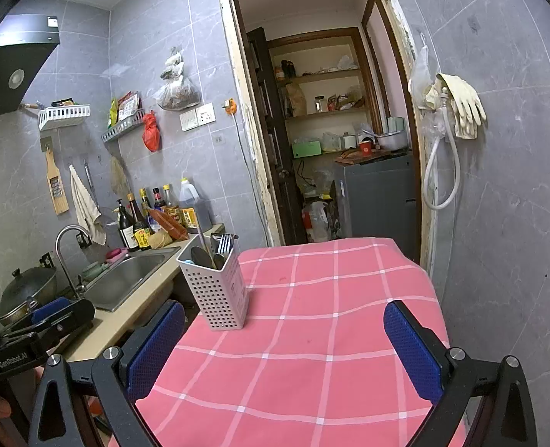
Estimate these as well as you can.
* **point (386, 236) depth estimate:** 134 cm
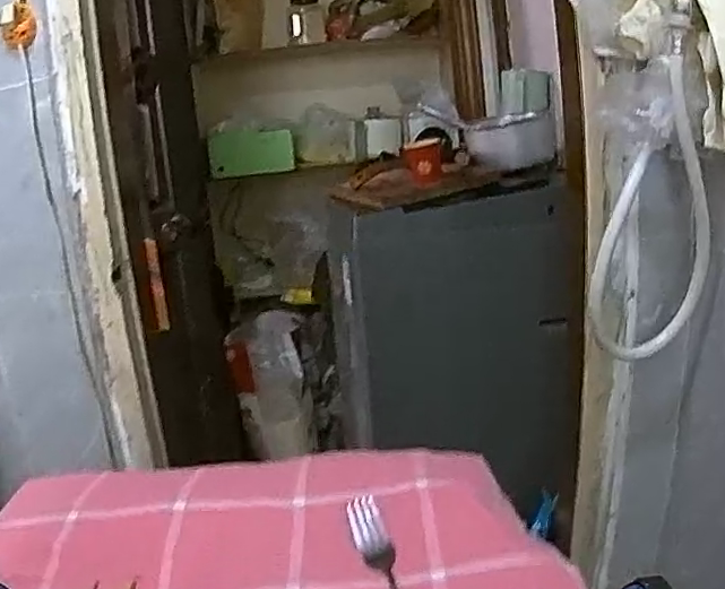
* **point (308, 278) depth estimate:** 215 cm
